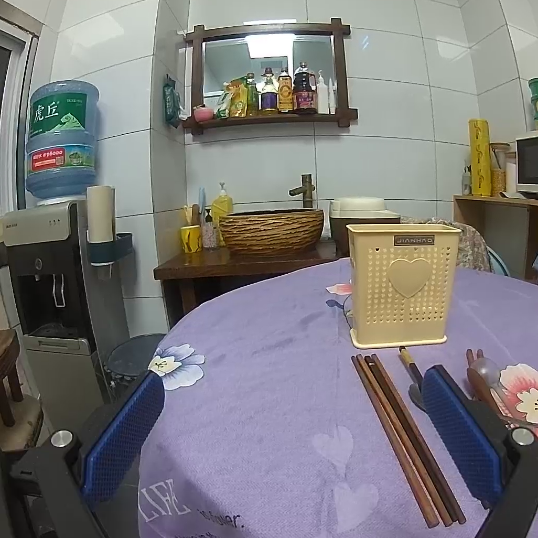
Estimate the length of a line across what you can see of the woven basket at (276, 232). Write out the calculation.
Physical size ~ 14.0 cm
Edges: (271, 210), (273, 254)
Size in the image = sqrt((273 - 271)**2 + (254 - 210)**2) = 44 px
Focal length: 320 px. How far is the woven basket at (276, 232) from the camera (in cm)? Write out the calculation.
Distance = focal length * physical size / size in the image = 320 * 14.0 / 44 = 101.8 cm
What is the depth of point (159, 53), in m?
0.903
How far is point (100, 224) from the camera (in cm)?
79.7
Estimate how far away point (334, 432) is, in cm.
25.7
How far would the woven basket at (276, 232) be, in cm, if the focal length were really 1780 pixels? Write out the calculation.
Distance = focal length * physical size / size in the image = 1780 * 14.0 / 44 = 566.4 cm
